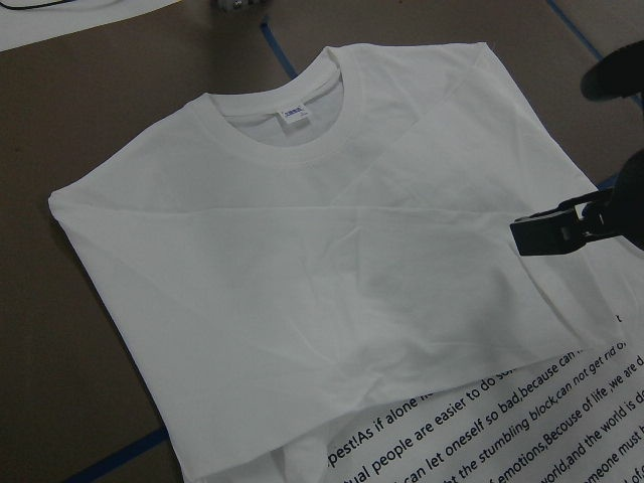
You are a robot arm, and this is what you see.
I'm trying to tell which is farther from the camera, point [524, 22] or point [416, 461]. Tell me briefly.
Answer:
The more distant is point [524, 22].
